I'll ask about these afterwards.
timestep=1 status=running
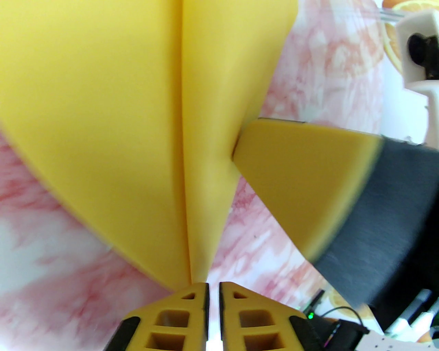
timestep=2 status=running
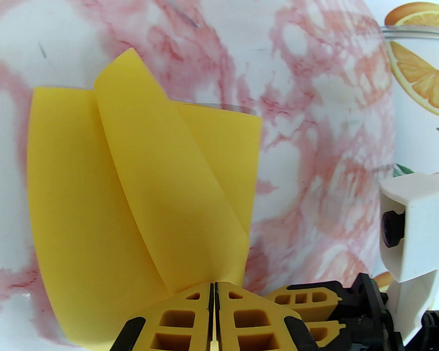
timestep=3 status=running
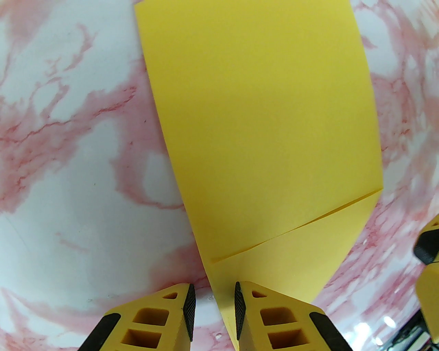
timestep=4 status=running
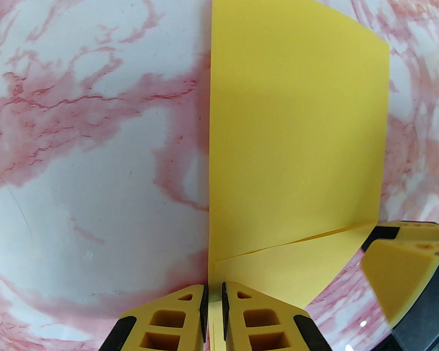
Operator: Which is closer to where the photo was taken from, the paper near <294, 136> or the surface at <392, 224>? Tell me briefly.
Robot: That would be the paper near <294, 136>.
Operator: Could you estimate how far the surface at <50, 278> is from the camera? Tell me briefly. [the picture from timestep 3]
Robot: The depth is 7.7 centimetres.
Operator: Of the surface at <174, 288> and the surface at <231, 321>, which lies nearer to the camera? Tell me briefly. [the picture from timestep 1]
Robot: The surface at <231, 321>, I think.
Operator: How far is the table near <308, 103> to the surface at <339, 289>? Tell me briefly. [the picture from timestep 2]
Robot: About 12.3 centimetres apart.
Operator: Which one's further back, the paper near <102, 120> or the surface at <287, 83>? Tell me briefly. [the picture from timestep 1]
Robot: the surface at <287, 83>
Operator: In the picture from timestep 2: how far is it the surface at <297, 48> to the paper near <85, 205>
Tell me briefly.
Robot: They're about 14.7 centimetres apart.
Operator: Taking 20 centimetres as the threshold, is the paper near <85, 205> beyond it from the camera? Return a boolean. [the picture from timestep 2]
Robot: false
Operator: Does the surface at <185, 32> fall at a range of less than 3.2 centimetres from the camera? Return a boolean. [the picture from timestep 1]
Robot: false
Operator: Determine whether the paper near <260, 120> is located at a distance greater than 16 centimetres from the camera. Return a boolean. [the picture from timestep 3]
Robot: false
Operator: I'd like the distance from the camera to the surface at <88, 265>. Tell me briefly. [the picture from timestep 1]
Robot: That's 5.8 centimetres.
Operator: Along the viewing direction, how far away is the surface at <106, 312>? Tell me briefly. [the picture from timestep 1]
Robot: It's 6.6 centimetres away.
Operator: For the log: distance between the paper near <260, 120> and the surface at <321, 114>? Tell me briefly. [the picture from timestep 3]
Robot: 2.9 centimetres or so.
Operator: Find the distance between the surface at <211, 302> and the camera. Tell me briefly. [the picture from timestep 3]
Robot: It's about 9.5 centimetres away.
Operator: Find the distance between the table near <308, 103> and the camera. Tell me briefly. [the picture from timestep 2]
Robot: It's 13.9 centimetres away.
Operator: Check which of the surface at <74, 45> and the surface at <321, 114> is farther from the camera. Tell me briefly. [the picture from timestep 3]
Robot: The surface at <321, 114>, I'd say.
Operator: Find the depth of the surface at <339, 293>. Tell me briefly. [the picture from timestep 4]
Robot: 12.1 centimetres, roughly.
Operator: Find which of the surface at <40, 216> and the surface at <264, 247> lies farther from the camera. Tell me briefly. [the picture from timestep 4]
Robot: The surface at <264, 247> is the farther one.
